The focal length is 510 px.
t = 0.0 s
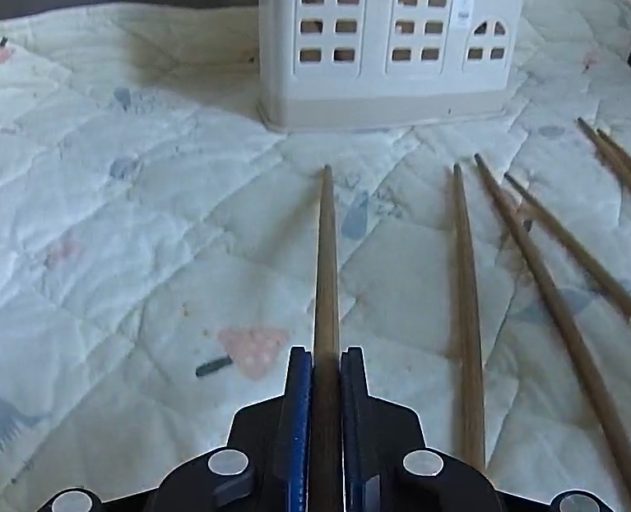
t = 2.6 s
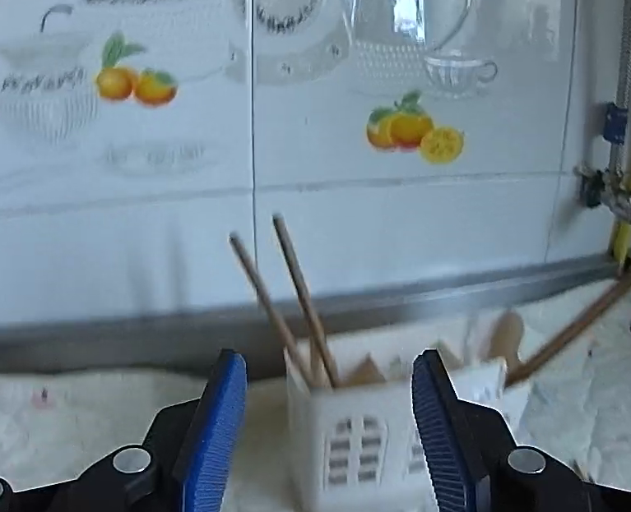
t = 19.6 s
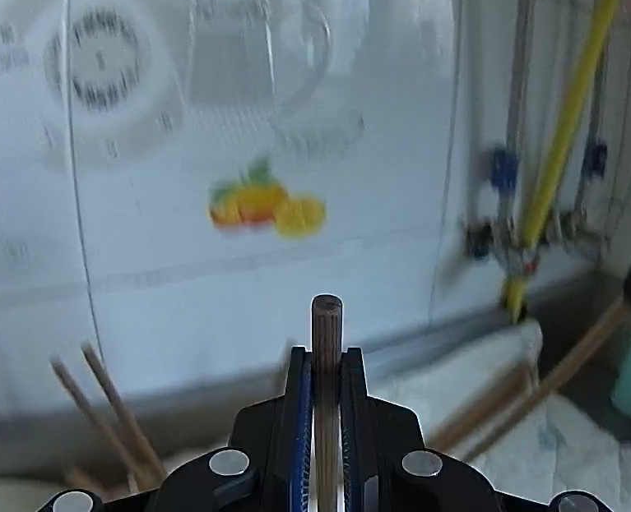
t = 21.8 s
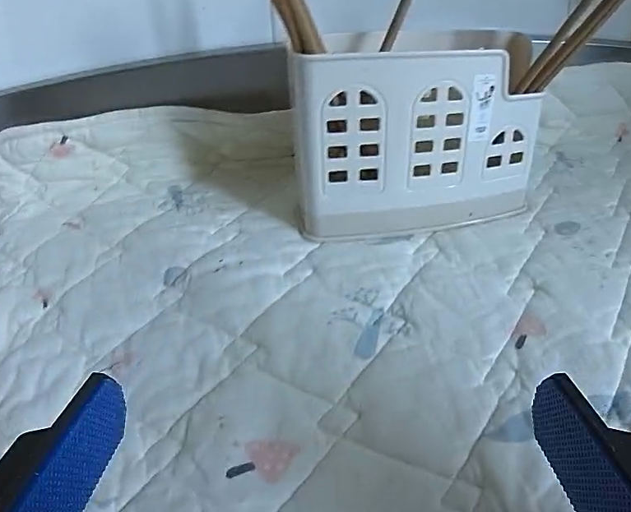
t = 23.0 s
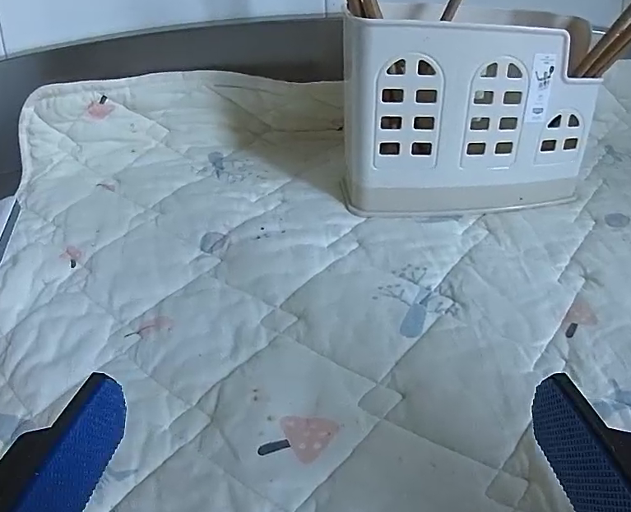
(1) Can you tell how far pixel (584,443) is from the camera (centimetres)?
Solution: Roughly 8.3cm
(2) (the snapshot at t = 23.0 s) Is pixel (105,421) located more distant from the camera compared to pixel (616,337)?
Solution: No
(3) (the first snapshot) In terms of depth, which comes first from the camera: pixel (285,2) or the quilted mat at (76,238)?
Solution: The quilted mat at (76,238)
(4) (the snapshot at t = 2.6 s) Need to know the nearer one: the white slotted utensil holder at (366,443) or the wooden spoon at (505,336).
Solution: The white slotted utensil holder
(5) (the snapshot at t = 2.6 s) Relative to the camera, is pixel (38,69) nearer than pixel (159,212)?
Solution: Yes
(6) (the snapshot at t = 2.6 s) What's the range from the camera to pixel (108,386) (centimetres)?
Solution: Roughly 42.0cm
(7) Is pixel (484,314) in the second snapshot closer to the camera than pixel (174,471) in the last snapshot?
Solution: No
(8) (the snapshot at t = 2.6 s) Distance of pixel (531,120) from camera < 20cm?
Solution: No
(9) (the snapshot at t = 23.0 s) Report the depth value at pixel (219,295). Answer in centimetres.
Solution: Roughly 30.0cm
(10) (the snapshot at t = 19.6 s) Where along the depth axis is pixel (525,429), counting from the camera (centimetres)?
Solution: Roughly 52.4cm
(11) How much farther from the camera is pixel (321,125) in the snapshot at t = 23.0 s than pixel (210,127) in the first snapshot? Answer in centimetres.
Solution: 12.2cm
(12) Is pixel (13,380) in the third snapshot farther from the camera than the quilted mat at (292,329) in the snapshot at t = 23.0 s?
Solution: Yes
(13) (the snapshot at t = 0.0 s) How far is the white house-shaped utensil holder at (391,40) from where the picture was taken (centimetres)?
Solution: Roughly 30.7cm
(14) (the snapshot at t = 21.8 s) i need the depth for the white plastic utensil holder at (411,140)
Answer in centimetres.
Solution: Roughly 34.3cm
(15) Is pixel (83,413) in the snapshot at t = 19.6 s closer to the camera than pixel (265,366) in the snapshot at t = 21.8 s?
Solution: No
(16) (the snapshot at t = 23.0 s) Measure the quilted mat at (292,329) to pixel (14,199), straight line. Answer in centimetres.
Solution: Roughly 27.1cm
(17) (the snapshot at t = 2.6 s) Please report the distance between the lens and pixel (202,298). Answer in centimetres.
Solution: Roughly 45.4cm
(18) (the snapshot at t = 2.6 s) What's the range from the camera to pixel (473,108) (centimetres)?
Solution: Roughly 44.8cm
